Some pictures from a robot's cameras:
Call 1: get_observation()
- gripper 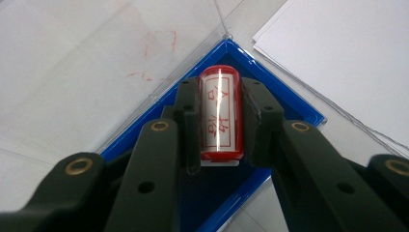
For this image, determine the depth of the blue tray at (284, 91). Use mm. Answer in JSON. {"result_mm": 131}
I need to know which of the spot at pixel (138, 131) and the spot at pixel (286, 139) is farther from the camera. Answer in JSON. {"result": "spot at pixel (138, 131)"}
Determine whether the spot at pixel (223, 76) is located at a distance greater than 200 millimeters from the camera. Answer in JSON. {"result": false}
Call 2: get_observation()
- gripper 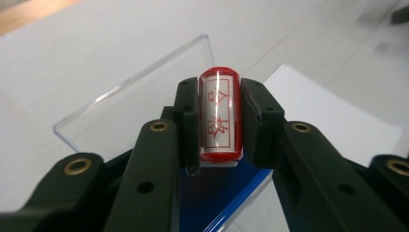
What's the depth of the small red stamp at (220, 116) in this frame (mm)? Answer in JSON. {"result_mm": 104}
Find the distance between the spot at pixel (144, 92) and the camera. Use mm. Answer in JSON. {"result_mm": 261}
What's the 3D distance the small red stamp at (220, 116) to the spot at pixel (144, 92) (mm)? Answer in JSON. {"result_mm": 180}
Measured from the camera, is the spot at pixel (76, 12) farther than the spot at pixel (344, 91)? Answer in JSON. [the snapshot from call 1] {"result": true}
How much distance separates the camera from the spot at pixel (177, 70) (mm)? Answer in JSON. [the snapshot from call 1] {"result_mm": 161}
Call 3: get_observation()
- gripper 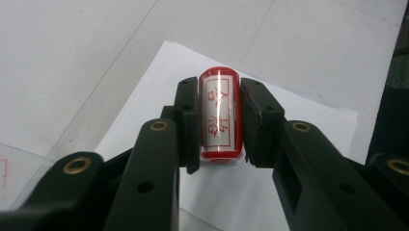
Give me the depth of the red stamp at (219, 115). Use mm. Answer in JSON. {"result_mm": 104}
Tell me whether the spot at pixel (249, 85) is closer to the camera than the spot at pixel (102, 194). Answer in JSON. {"result": false}
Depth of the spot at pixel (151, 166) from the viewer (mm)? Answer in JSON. {"result_mm": 60}
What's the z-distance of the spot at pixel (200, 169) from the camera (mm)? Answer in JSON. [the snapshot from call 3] {"result_mm": 139}
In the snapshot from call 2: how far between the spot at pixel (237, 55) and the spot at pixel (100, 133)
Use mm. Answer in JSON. {"result_mm": 203}
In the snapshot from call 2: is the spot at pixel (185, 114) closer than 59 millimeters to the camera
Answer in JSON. {"result": false}
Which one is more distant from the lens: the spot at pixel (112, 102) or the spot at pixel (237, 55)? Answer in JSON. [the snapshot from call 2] {"result": "spot at pixel (237, 55)"}
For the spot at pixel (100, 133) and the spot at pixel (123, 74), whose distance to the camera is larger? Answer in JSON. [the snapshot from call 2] {"result": "spot at pixel (123, 74)"}
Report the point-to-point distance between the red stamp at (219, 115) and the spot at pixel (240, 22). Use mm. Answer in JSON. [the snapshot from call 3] {"result_mm": 110}
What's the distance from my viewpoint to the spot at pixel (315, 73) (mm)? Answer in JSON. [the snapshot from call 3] {"result_mm": 164}
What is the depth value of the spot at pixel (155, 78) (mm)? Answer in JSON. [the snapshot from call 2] {"result_mm": 271}
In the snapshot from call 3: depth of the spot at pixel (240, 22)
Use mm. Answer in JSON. {"result_mm": 177}
